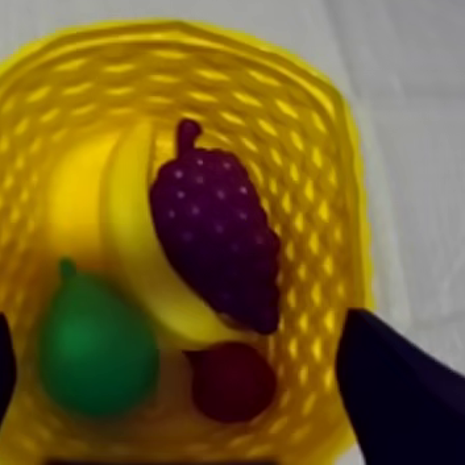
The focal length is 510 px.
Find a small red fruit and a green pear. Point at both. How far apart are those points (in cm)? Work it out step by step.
Small red fruit: pixel (233, 382), depth ≈ 25.8 cm
Green pear: pixel (96, 353), depth ≈ 23.4 cm
Difference across the image ≈ 7.0 cm
Depth difference = 25.8 - 23.4 = 2.4 cm
Distance = sqrt(difference across the image^2 + depth difference^2) = sqrt(7.0^2 + 2.4^2) = 7.4 cm
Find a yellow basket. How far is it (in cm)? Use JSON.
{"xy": [161, 44], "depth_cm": 24.6}
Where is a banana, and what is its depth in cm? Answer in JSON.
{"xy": [129, 233], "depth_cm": 27.7}
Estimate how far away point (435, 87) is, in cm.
38.1
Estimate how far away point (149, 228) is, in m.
0.280
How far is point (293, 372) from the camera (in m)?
0.265
